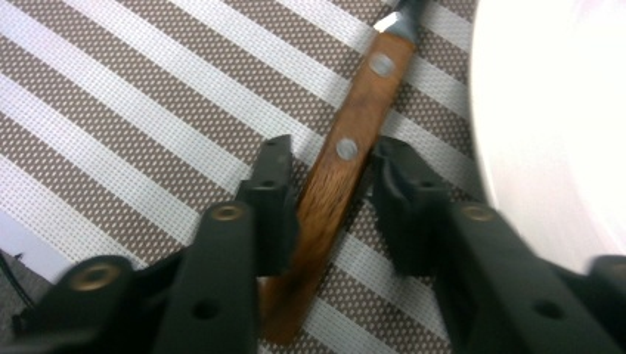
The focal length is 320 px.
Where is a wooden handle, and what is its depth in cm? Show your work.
Position in the image: (288, 291)
Opposite edges: (309, 178), (351, 196)
Size in pixels = √((351 − 309)² + (196 − 178)²) = 46 px
Physical size ≈ 1.4 cm
Distance = focal length × physical size / size in pixels = 320 × 1.4 / 46 = 9.7 cm
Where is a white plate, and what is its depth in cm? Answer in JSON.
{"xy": [548, 65], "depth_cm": 9.9}
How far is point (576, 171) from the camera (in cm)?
10.4
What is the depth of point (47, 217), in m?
0.11
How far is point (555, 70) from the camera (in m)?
0.10
